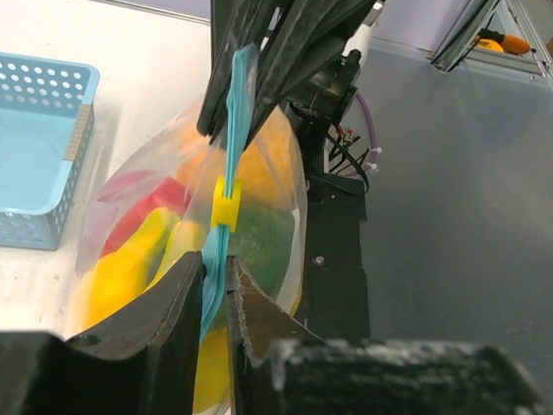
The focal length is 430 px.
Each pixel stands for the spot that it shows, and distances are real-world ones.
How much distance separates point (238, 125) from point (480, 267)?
1.670ft

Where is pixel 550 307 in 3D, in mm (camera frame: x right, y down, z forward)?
(325, 120, 542)

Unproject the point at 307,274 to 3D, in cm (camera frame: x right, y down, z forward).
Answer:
(3.3, 7.4, 47.6)

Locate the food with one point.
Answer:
[130,258]

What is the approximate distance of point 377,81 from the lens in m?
0.718

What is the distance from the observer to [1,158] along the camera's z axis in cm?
46.2

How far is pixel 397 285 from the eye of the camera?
1.651ft

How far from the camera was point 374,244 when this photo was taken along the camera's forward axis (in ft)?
1.729

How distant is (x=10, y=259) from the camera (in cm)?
40.3

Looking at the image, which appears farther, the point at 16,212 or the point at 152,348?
the point at 16,212

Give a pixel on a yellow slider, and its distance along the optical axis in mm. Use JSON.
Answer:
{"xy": [225, 206], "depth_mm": 138}

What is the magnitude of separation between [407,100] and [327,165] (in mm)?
218

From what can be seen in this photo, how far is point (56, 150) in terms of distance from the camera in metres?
0.487

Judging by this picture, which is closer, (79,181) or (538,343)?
(79,181)

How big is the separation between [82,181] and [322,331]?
12.47 inches

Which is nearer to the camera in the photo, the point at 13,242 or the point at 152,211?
the point at 152,211

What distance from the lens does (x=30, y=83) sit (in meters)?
0.475

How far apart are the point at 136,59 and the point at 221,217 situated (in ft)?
1.822

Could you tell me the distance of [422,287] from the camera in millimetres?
511
